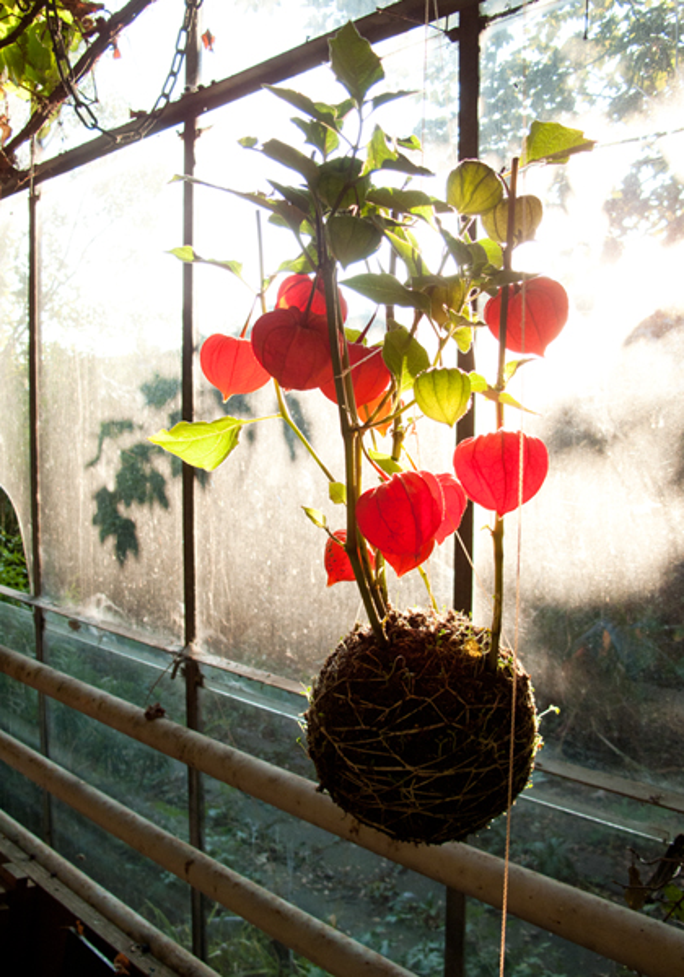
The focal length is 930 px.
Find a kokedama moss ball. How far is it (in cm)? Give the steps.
Pixel: (420, 728)
Edges: (341, 642), (500, 813)
Span in the image = √((500 − 341)² + (813 − 642)²) = 233 px
Real span ≈ 13.7 cm
Depth = focal length × real span ÷ span in the image = 930 × 13.7 ÷ 233 = 54.7 cm
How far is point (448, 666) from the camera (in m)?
0.547
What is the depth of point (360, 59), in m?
0.468
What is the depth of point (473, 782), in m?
0.545
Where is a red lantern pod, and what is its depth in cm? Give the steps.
Pixel: (403, 518)
Edges: (394, 569), (412, 473)
Span in the image = √((412 − 394)² + (569 − 473)²) = 98 px
Real span ≈ 5.0 cm
Depth = focal length × real span ÷ span in the image = 930 × 5.0 ÷ 98 = 47.4 cm
